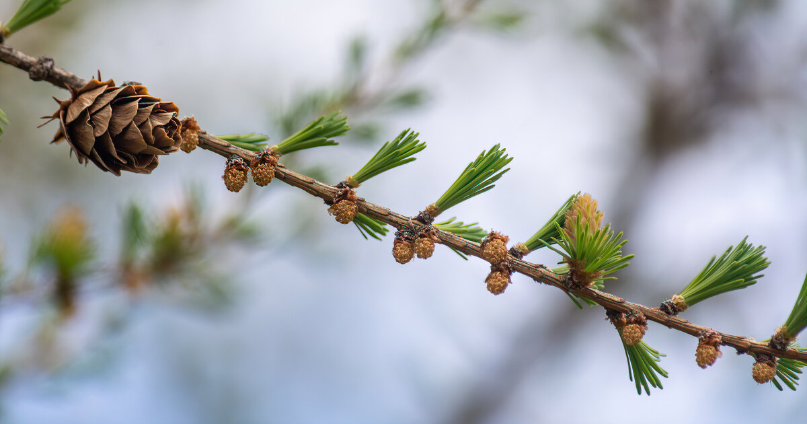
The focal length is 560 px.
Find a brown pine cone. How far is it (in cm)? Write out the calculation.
Position in the image: (118, 126)
Edge pixels: (52, 116), (181, 137)
Size in the image = √((181 - 52)² + (137 - 116)²) = 131 px
Physical size ≈ 2.8 cm
Depth = focal length × physical size / size in the image = 560 × 2.8 / 131 = 12.0 cm
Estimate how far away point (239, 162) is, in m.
0.128
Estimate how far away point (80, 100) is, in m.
0.120
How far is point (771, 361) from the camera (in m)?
0.129
